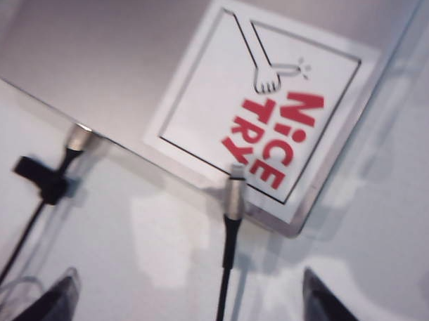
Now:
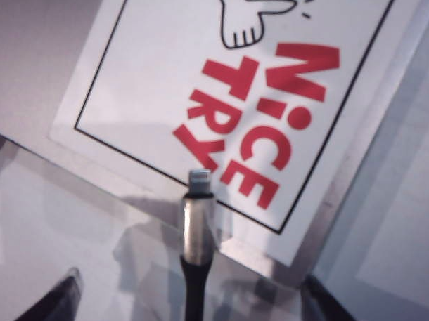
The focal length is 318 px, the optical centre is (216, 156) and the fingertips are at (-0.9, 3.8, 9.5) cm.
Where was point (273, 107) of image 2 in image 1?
[283, 128]
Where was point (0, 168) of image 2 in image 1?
[94, 162]
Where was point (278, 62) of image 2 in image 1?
[287, 103]
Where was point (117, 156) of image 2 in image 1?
[184, 154]
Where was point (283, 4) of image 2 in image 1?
[292, 69]
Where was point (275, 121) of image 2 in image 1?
[284, 137]
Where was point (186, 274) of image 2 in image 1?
[226, 226]
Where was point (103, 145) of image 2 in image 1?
[175, 147]
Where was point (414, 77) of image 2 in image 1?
[374, 114]
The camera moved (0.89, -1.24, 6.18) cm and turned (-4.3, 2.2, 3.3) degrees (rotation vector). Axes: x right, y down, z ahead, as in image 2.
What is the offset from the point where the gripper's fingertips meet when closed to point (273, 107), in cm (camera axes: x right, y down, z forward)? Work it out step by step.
Same point in image 1: (283, 128)
Lens distortion: small
With the camera's turn undone = (283, 128) rotated by (4.3, -2.2, -3.3) degrees = (269, 101)
Shift in y = 101 - 107 = -6 px, too small to triangulate
Depth ≈ 9.2 cm
Right of the camera = (x - centre x) × depth / focal length = (273 - 216) × 9.2 / 318 = 1.6 cm
Down from the camera = (y - centre y) × depth / focal length = (107 - 156) × 9.2 / 318 = -1.4 cm
From the fingertips = (right, down, depth) - fingertips = (1.6, -1.4, 9.2) - (-0.9, 3.8, 9.5) = (2.5, -5.2, -0.3) cm
Between the fingers? no
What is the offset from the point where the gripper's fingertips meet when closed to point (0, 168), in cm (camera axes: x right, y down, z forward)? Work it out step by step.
Same point in image 1: (94, 162)
Lens distortion: small
With the camera's turn undone = (94, 162) rotated by (4.3, -2.2, -3.3) degrees = (80, 146)
Shift in x = 80 - 0 = 80 px
Pixels from centre = 80 - 216 = -136 px
Depth = (focal length × move right - pixels from centre × move ahead) / shift = (318 × 0.89 - (-136) × 6.18) / 80 = (283.02 - (-840.48)) / 80 = 1123.5 / 80 = 14.0 cm
Right of the camera = (x - centre x) × depth / focal length = (0 - 216) × 14.0 / 318 = -9.5 cm
Down from the camera = (y - centre y) × depth / focal length = (168 - 156) × 14.0 / 318 = 0.5 cm
From the fingertips = (right, down, depth) - fingertips = (-9.5, 0.5, 14.0) - (-0.9, 3.8, 9.5) = (-8.6, -3.3, 4.5) cm
Between the fingers? no
